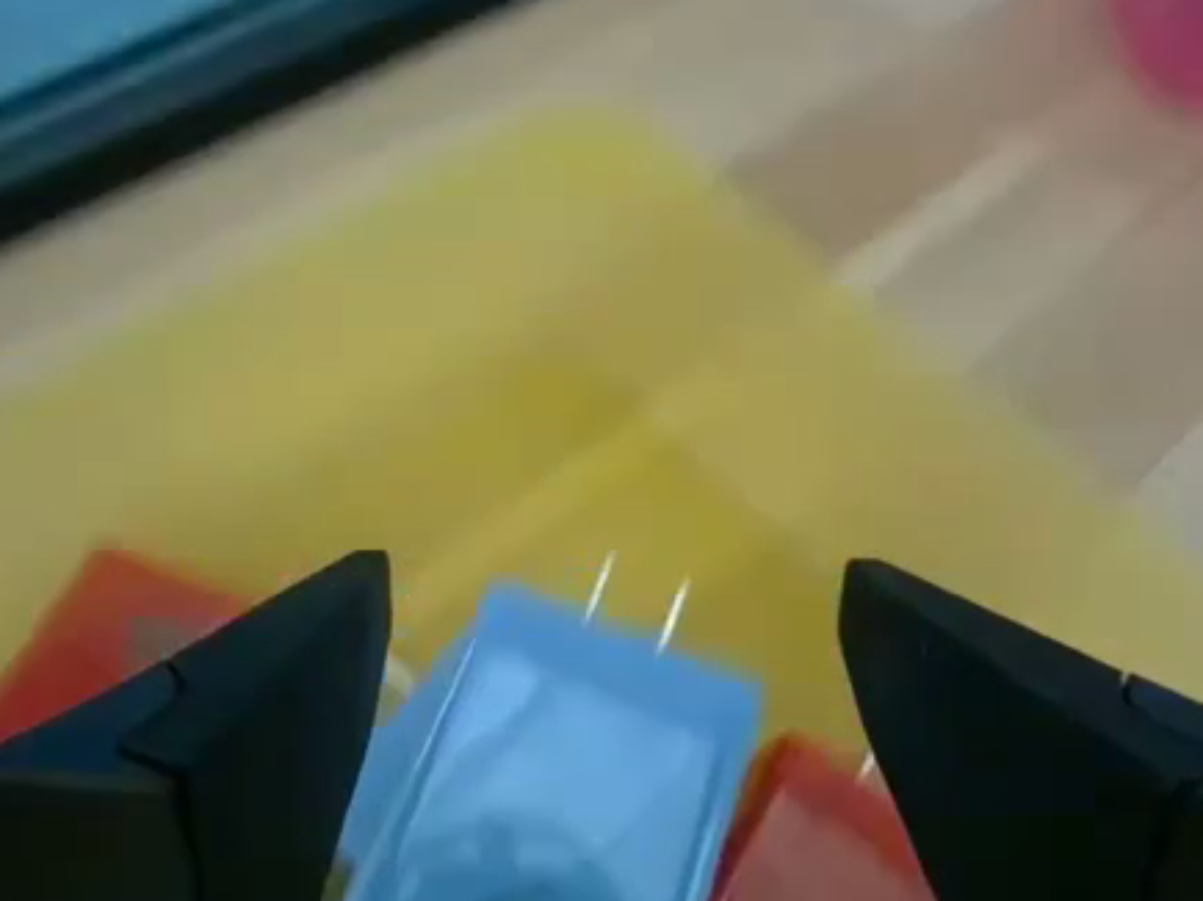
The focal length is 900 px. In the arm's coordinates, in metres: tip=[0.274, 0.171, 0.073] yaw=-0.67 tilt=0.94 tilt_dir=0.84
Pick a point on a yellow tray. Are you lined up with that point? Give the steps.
Yellow tray: pixel (548, 371)
Where the gripper would land if it went straight down: (584, 670)
Gap right in the image ~ 0.000 m
Gap up in the image ~ 0.096 m
Image right, in the arm's axes = (cos(yaw), sin(yaw)) = (cos(-0.67), sin(-0.67)) = (0.784, -0.621)
Image up, in the arm's axes = (-sin(yaw), cos(yaw)) = (0.621, 0.784)
Move = gap right * image right + gap up * image up = 0.000 * (0.784, -0.621) + 0.096 * (0.621, 0.784) = (0.060, 0.075) m
Target = tip + move = (0.274, 0.171) + (0.060, 0.075) = (0.334, 0.246) m
Distance to move = sqrt(0.060**2 + 0.075**2) = 0.096 m
Lined up (within 0.02 m)? 0.096 >= 0.02, so no
